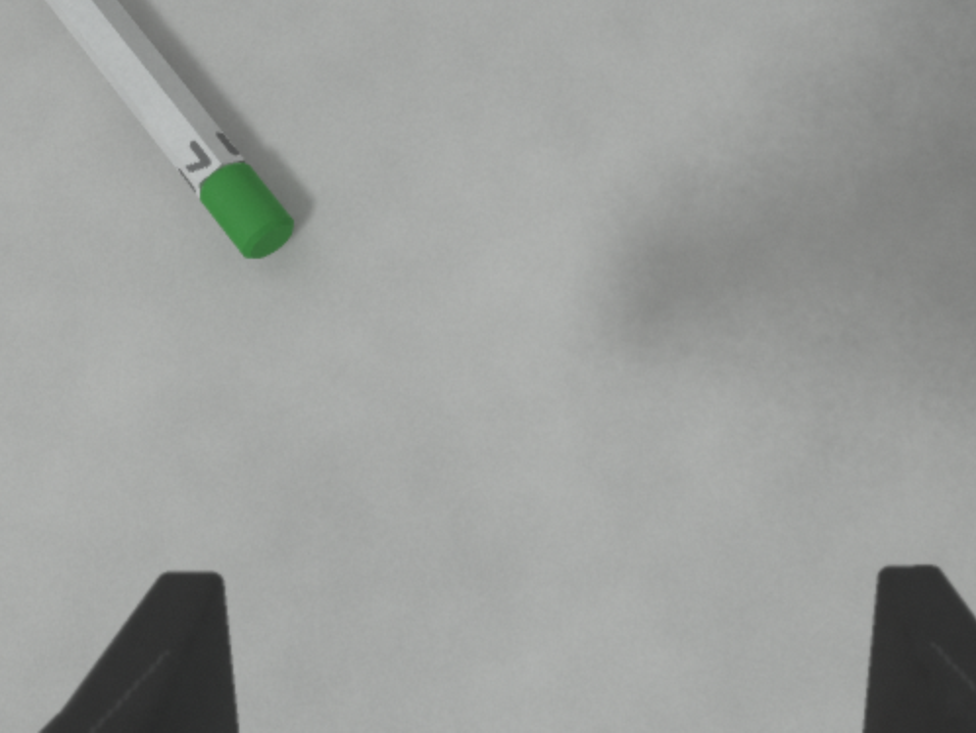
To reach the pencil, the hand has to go left.
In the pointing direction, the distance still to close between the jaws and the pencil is five inches.
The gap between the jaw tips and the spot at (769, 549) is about three inches.
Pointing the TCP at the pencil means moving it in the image up.
